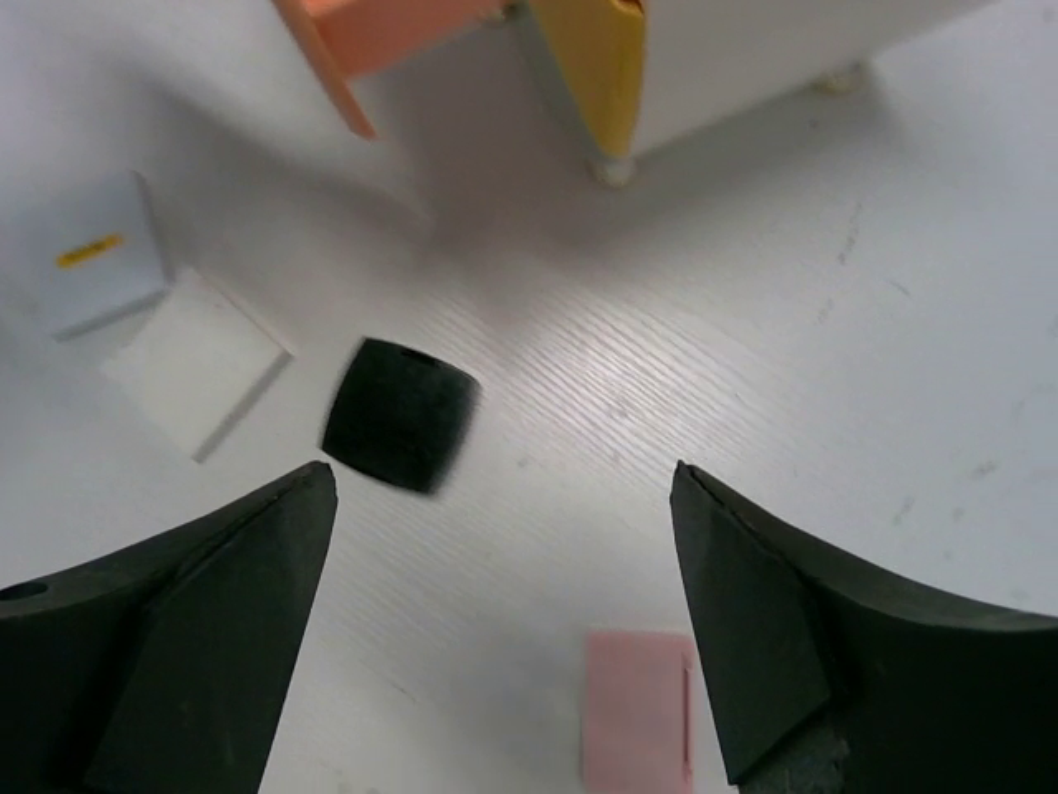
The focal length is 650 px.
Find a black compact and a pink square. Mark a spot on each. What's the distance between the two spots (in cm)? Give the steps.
Black compact: pixel (399, 412), depth ~ 32.3 cm
Pink square: pixel (638, 707), depth ~ 31.3 cm
Difference in the image plane ~ 18.5 cm
Depth difference = 32.3 - 31.3 = 1.0 cm
Total distance = sqrt(difference in the image plane**2 + depth difference**2) = sqrt(18.5**2 + 1.0**2) = 18.5 cm
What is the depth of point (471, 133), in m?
0.356
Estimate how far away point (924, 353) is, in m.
0.321
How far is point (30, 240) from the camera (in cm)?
37.4
